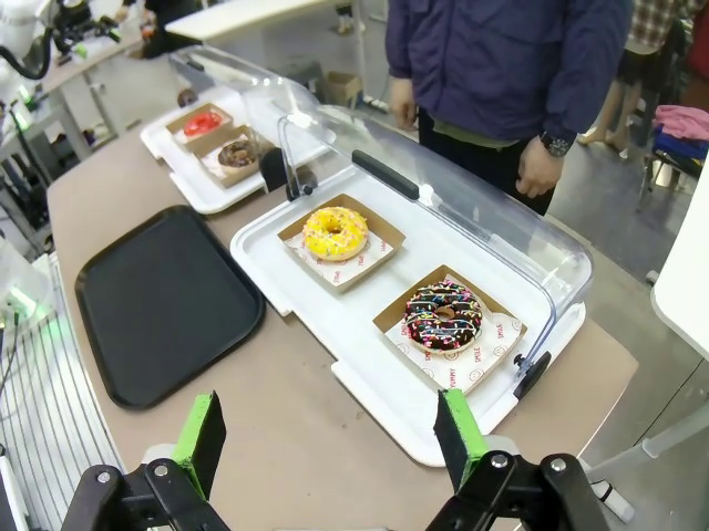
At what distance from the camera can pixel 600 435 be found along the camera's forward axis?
1096mm

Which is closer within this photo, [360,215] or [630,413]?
[360,215]

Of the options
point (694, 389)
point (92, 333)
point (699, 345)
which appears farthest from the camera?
point (694, 389)

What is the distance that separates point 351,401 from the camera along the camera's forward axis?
454 millimetres

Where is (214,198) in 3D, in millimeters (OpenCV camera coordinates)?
(-253, -134, 682)

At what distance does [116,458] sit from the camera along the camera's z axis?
20.12 inches

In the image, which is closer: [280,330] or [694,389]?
[280,330]

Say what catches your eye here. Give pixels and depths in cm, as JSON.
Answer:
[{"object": "black tray", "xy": [164, 300], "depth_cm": 56.8}]

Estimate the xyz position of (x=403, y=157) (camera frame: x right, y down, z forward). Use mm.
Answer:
(51, -122, 410)

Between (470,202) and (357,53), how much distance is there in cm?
248.5

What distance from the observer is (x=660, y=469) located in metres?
0.961

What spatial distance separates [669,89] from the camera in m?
1.557

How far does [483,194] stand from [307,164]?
31.6cm

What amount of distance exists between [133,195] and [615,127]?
248.2 cm

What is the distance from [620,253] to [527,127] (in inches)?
47.69

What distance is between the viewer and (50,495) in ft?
1.563

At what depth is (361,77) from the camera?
91.19 inches

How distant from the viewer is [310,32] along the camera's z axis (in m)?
2.821
